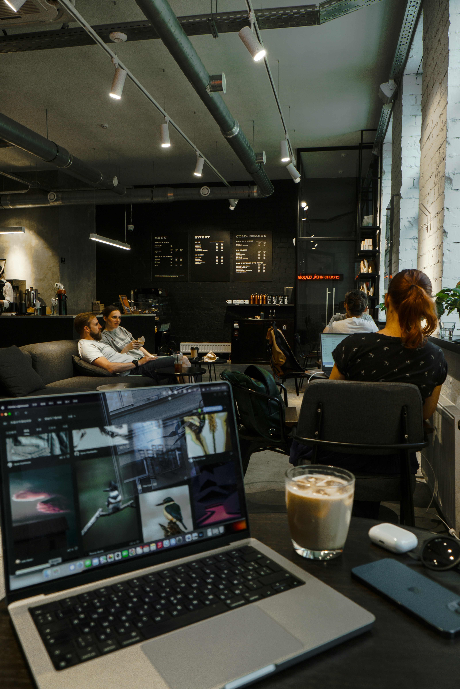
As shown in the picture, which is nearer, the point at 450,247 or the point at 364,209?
the point at 450,247

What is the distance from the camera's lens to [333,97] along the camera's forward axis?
20.4 feet

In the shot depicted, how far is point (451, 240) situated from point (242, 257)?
7.39 metres

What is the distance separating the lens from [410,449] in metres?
1.65

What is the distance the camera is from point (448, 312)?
209 centimetres

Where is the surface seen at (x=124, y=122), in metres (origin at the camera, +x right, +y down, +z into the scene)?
(-1.59, -3.35, 6.93)

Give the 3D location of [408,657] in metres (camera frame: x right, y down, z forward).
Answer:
(0.19, 0.33, 0.48)

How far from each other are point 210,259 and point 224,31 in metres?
6.23

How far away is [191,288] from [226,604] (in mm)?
10137

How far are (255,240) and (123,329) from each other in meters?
5.47

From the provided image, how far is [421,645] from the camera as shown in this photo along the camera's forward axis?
0.50 meters

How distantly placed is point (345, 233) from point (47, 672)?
359 inches

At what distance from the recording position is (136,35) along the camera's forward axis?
4.32m

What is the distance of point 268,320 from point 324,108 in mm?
4203

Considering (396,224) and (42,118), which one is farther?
(42,118)

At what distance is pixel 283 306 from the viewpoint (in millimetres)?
9695

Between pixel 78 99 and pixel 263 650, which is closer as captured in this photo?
pixel 263 650

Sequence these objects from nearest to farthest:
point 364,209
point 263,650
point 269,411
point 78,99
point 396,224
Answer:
point 263,650 → point 269,411 → point 396,224 → point 78,99 → point 364,209

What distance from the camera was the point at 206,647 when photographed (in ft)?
1.58

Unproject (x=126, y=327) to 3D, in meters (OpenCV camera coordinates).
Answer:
(-1.77, -0.29, 7.84)

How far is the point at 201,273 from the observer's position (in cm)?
1042

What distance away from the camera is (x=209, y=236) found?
10.3m

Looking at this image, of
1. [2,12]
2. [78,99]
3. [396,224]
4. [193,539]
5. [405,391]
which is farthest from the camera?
[78,99]
